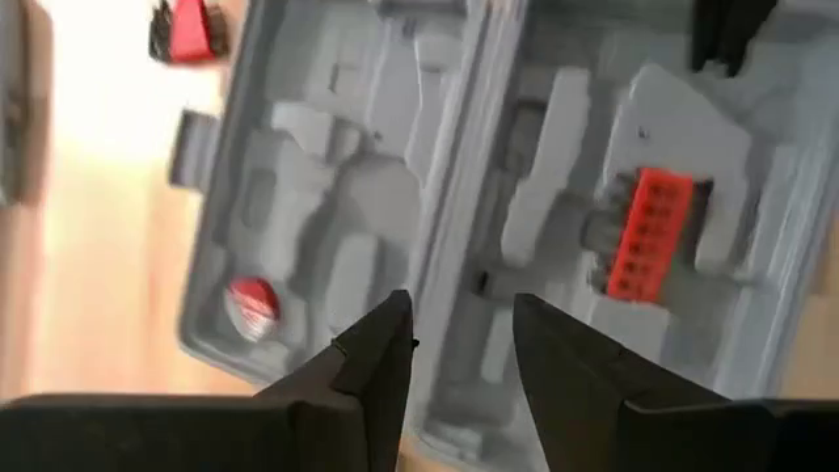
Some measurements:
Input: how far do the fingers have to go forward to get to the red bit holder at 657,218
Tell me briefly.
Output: Roughly 0.052 m.
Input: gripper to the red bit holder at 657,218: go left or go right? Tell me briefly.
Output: The red bit holder at 657,218? right.
